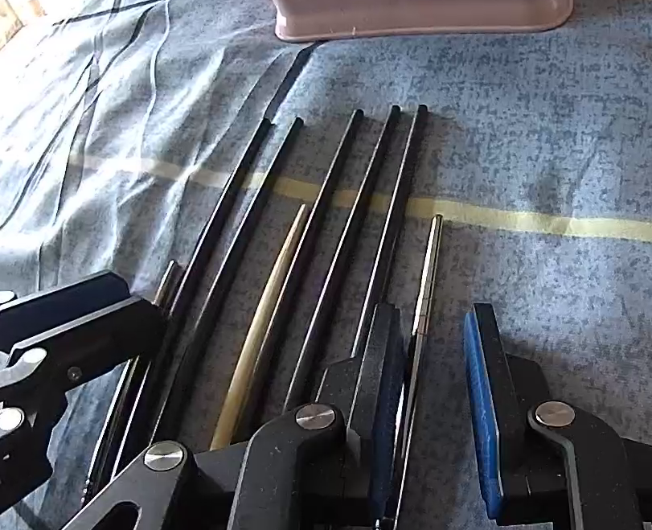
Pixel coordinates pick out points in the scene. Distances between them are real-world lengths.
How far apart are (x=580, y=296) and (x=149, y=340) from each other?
0.13 meters

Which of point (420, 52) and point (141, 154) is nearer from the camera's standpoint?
point (420, 52)

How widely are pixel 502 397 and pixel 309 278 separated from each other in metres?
0.08

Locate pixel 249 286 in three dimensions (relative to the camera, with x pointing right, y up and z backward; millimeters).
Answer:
(-25, -7, -160)

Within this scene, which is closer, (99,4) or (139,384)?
(139,384)

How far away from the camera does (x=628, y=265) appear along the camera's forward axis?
114 millimetres

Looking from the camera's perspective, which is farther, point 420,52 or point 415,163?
point 420,52

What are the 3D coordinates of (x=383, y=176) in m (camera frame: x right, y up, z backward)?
(0.019, 0.029, -0.162)

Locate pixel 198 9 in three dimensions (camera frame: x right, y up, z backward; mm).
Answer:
(-88, 157, -280)

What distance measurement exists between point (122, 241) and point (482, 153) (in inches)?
5.69

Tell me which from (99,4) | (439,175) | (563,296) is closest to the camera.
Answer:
(563,296)

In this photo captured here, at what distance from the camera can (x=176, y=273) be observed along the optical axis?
0.18m

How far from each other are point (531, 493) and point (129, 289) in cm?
15.3

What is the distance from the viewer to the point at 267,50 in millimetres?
225

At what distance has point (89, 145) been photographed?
0.24 m

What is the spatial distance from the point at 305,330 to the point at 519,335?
0.06 meters

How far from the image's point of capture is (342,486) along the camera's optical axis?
7.1cm

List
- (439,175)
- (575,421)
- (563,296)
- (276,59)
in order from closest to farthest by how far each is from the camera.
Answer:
(575,421) < (563,296) < (439,175) < (276,59)

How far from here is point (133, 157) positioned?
0.721 ft

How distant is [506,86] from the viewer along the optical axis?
161 mm

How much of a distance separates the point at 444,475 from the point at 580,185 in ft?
0.30

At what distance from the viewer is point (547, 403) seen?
7.8 cm

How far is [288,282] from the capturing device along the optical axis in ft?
0.50
